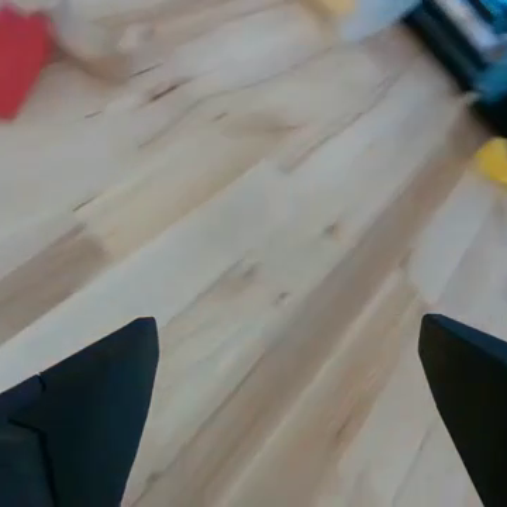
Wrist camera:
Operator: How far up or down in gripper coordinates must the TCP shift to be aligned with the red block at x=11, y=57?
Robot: up: 7.5 centimeters
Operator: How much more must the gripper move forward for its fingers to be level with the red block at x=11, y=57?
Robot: 18.6 centimeters
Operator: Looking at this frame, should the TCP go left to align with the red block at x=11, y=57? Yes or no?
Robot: yes
